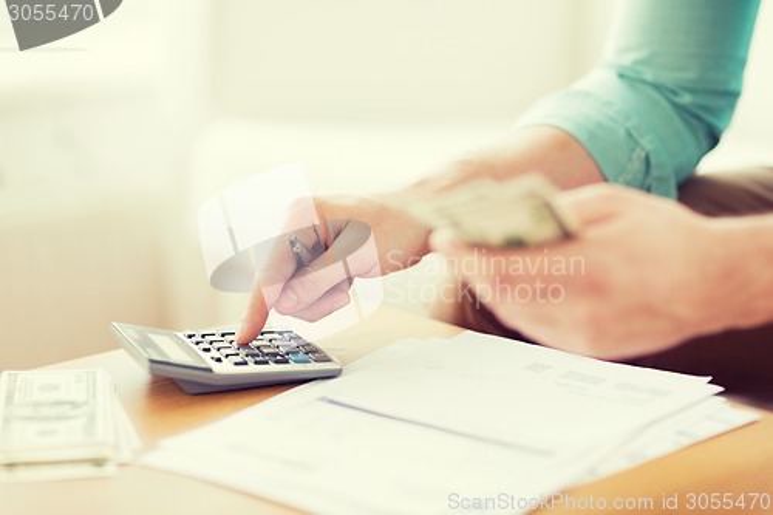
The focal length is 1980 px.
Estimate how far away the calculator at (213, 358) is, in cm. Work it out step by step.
Edge pixels: (131, 356), (341, 365)
Real size ~ 15.7 cm
Size in the image = sqrt((341 - 131)**2 + (365 - 356)**2) = 210 px
Distance from the camera = focal length * real size / size in the image = 1980 * 15.7 / 210 = 148.0 cm
